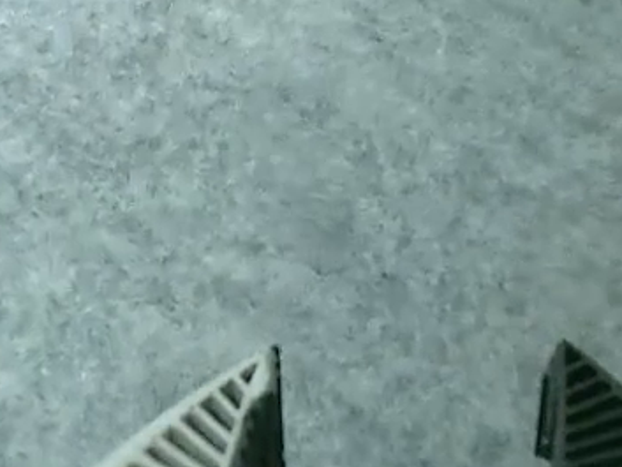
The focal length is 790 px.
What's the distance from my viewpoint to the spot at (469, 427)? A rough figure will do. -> Around 7 inches
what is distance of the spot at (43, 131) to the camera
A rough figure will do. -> Around 9 inches
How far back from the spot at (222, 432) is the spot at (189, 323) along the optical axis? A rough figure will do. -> Around 3 inches
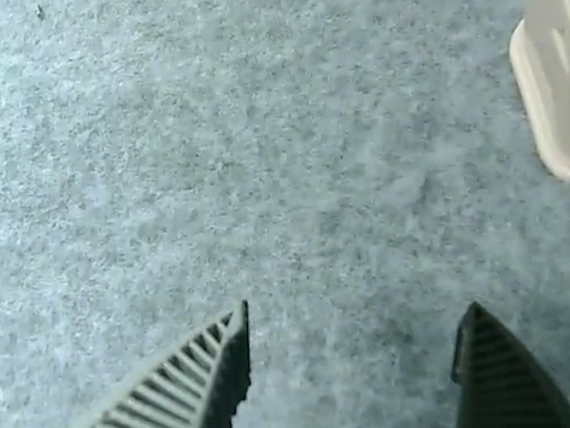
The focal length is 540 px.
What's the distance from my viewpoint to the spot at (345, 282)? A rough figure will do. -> Around 7 inches
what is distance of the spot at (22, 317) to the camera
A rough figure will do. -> Around 8 inches
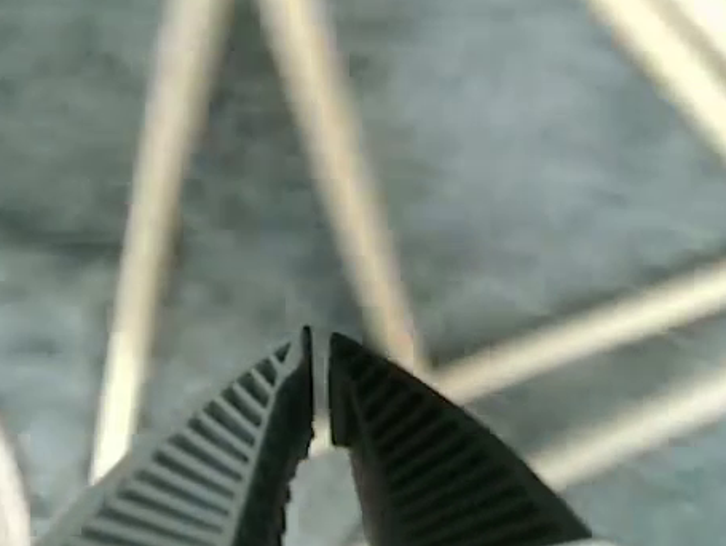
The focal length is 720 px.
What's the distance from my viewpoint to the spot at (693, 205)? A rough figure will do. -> Around 5 inches
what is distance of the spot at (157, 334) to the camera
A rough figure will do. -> Around 5 inches
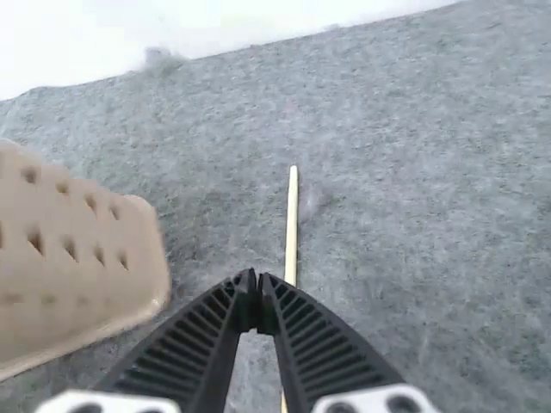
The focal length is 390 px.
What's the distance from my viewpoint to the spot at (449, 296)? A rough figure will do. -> Around 7 inches
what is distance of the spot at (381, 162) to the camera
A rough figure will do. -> Around 9 inches
